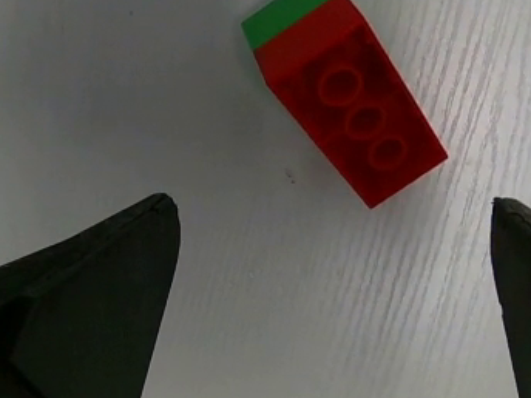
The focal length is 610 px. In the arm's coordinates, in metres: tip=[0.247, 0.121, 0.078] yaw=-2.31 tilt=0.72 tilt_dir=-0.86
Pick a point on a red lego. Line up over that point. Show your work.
Red lego: at (328, 68)
Where the gripper would land: (318, 154)
Offset right in the picture ≈ 0.000 m
Offset up in the picture ≈ 0.033 m
Picture right, in the arm's axes = (cos(yaw), sin(yaw)) = (cos(-2.31), sin(-2.31)) = (-0.674, -0.739)
Picture up, in the arm's axes = (-sin(yaw), cos(yaw)) = (0.739, -0.674)
Move = offset right * picture right + offset up * picture up = 0.000 * (-0.674, -0.739) + 0.033 * (0.739, -0.674) = (0.024, -0.022) m
New position = tip + move = (0.247, 0.121) + (0.024, -0.022) = (0.271, 0.099) m
Length of the move = sqrt(0.024^2 + (-0.022)^2) = 0.033 m
Lined up before the move (within 0.02 m)? 0.033 >= 0.02, so no
